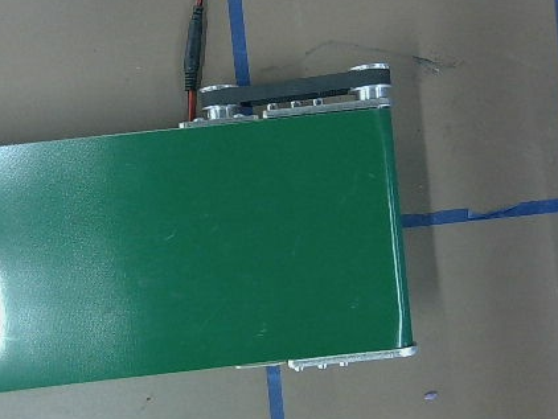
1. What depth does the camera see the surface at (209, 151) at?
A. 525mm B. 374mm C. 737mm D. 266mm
B
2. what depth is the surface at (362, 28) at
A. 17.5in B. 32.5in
A
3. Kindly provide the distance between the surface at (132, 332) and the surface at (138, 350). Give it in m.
0.012m
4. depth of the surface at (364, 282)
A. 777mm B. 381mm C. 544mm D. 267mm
B
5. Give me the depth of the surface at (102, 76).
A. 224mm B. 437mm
B
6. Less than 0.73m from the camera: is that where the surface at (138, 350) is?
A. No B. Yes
B
